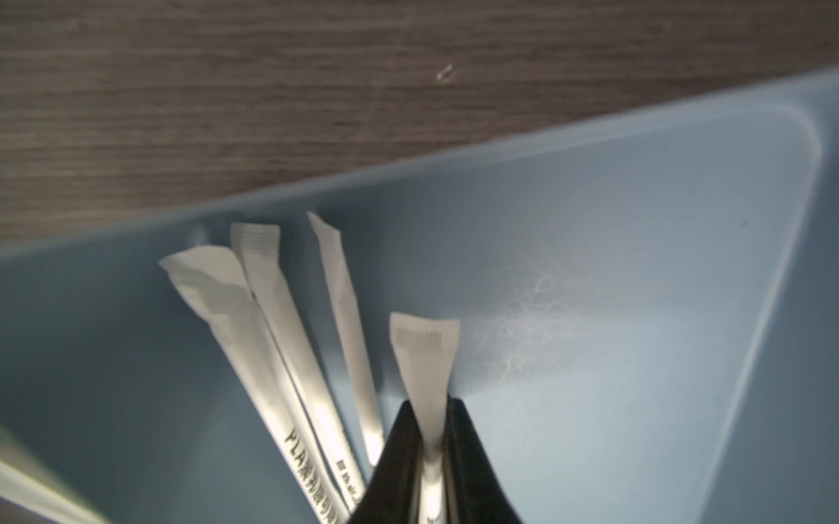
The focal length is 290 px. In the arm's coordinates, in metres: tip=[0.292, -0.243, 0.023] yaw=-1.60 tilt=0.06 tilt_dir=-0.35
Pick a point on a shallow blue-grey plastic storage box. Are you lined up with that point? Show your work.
Shallow blue-grey plastic storage box: at (627, 246)
Spot straight below the gripper: (424, 419)
Error right in the picture ≈ 0.052 m
Error up in the picture ≈ 0.056 m
Picture right, in the arm's axes = (cos(yaw), sin(yaw)) = (cos(-1.60), sin(-1.60)) = (-0.029, -1.000)
Picture up, in the arm's axes = (-sin(yaw), cos(yaw)) = (1.000, -0.029)
Move = error right · picture right + error up · picture up = 0.052 · (-0.029, -1.000) + 0.056 · (1.000, -0.029) = (0.054, -0.054) m
Target = tip + move = (0.292, -0.243) + (0.054, -0.054) = (0.346, -0.297) m
Length of the move = √(0.054² + (-0.054)²) = 0.076 m
Lined up (within 0.02 m)? 0.076 ≥ 0.02, so no
